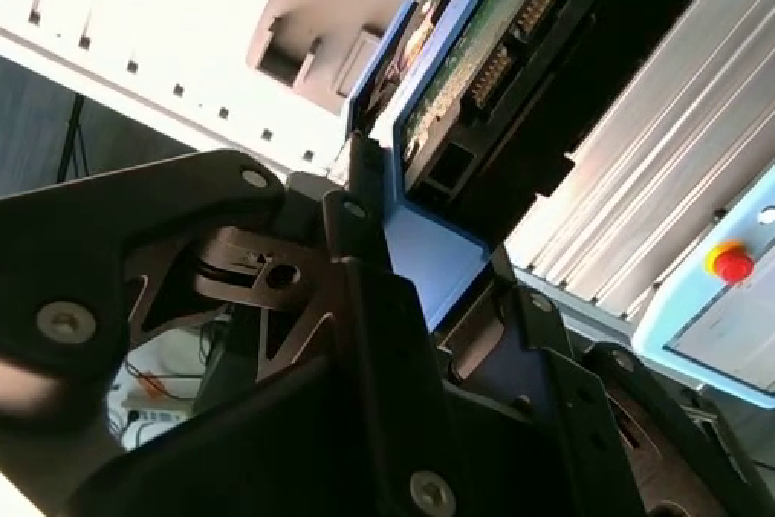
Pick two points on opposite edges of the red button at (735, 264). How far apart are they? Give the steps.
Physical size ~ 2.9 cm
Endpoints: (717, 276), (748, 256)
Apparent size = sqrt((748 - 717)**2 + (276 - 256)**2) = 37 px
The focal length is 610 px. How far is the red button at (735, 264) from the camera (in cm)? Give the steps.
Distance from the camera = focal length * physical size / apparent size = 610 * 2.9 / 37 = 47.8 cm
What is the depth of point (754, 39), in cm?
47.1
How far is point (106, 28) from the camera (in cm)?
47.3
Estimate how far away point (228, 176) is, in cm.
10.5
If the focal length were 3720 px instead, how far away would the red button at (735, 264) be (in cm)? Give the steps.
Distance from the camera = focal length * physical size / apparent size = 3720 * 2.9 / 37 = 291.6 cm
